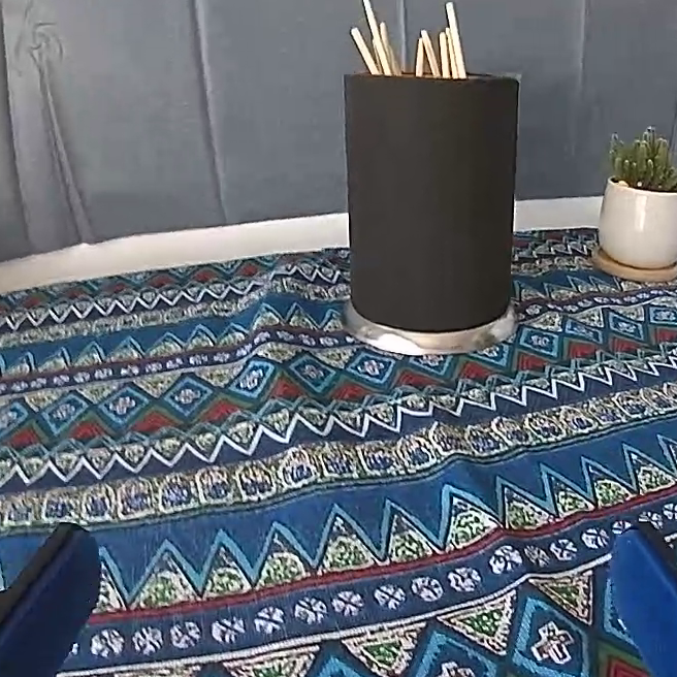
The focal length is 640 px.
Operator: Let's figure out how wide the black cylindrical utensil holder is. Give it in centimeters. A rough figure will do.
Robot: 10
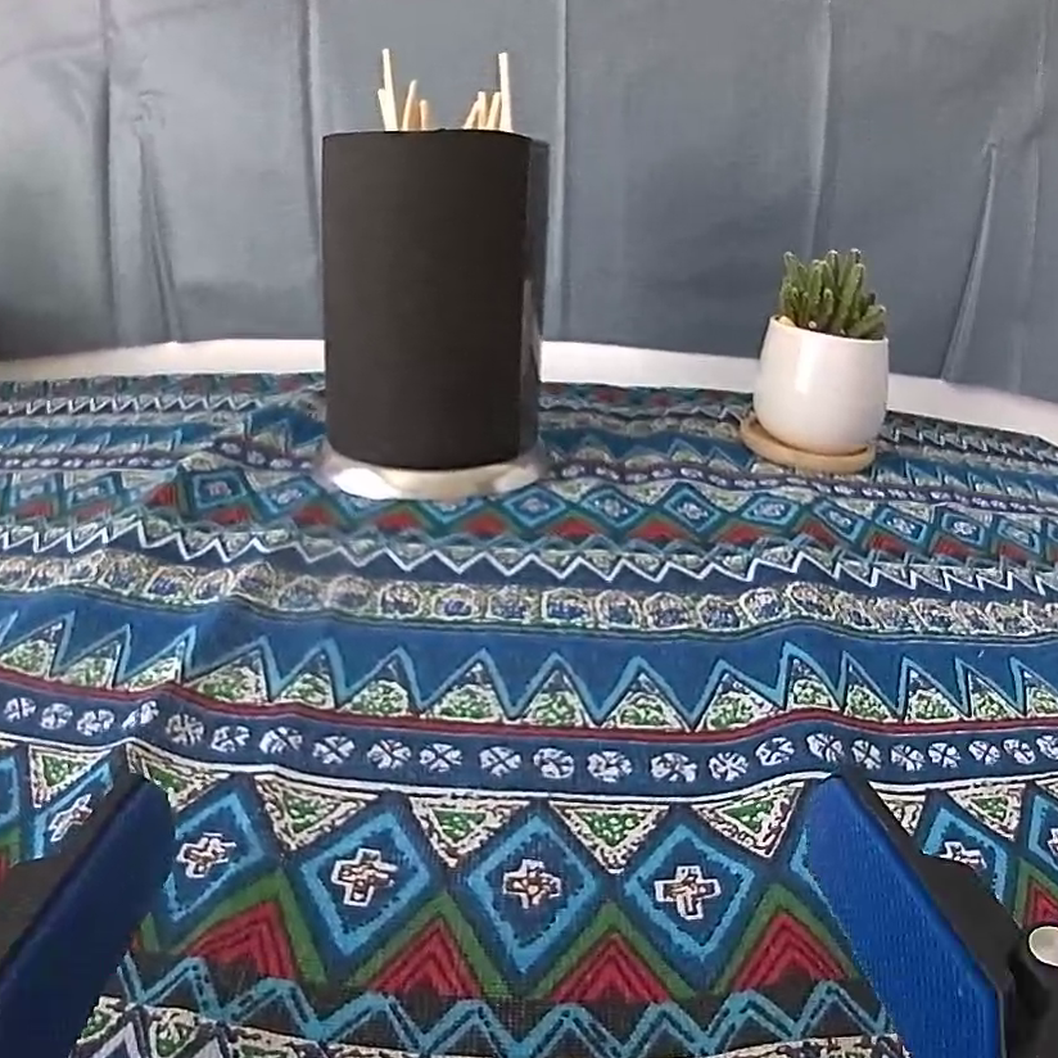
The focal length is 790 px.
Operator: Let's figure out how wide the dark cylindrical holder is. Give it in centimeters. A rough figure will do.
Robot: 10
